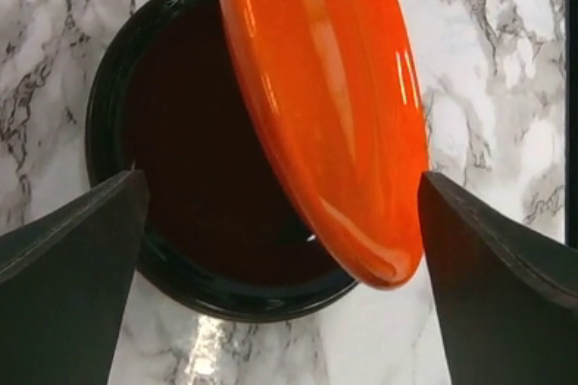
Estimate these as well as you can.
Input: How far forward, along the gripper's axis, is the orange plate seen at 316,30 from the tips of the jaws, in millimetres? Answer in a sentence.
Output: Ignoring sideways offset, the orange plate seen at 316,30 is ahead of the fingertips along the approach axis by 63 millimetres.
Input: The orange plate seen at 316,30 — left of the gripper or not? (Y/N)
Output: N
